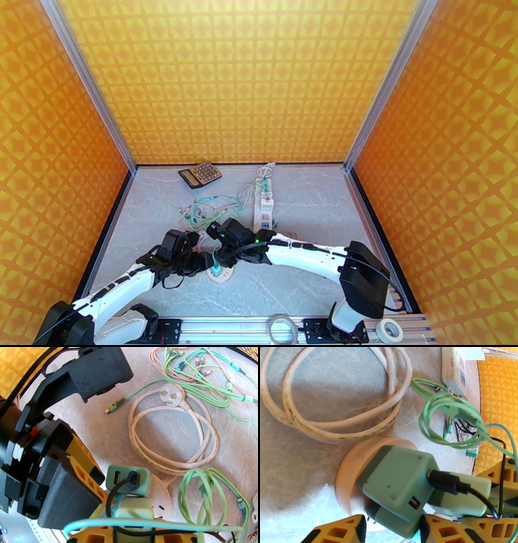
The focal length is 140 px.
depth reading for the table @ (298,482):
90mm
point (394,488) depth from viewpoint:
70mm
point (343,456) vs point (280,418) depth delta:
48mm
nearer to lens (the round socket @ (348,476) / point (474,505)):
point (474,505)
point (475,361) camera depth:
448mm
point (368,478) depth:
85mm
